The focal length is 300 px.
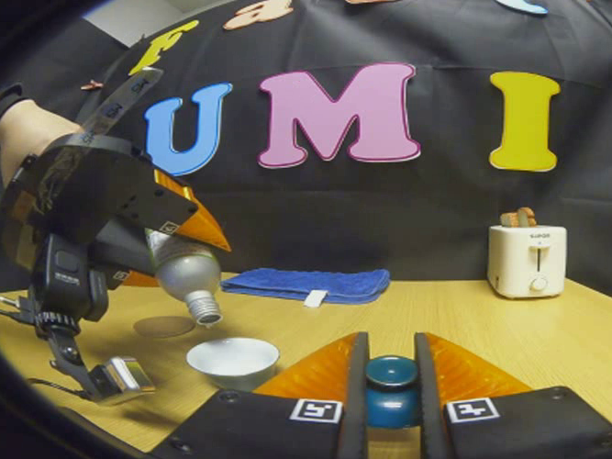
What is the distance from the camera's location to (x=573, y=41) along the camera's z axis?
0.336 m

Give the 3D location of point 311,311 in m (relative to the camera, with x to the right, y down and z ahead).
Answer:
(0.004, 0.159, 0.486)

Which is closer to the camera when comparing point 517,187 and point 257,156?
point 517,187

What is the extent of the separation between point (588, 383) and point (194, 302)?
14.19 inches

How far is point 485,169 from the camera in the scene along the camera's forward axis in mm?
518

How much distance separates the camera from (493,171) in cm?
51.2

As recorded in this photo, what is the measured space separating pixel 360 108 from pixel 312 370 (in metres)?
0.613

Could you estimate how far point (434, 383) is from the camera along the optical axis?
3.24 inches

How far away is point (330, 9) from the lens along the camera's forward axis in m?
0.585

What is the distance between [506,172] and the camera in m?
0.501

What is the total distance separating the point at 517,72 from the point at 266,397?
0.731 meters

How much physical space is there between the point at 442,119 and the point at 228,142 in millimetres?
525

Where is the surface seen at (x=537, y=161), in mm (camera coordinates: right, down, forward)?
(475, -171, 456)

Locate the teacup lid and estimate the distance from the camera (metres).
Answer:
(390,390), 0.094 metres

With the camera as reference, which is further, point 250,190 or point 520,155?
point 250,190

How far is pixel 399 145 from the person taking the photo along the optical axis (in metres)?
0.574

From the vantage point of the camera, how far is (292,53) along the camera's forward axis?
2.053 feet

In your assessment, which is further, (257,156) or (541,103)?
(257,156)
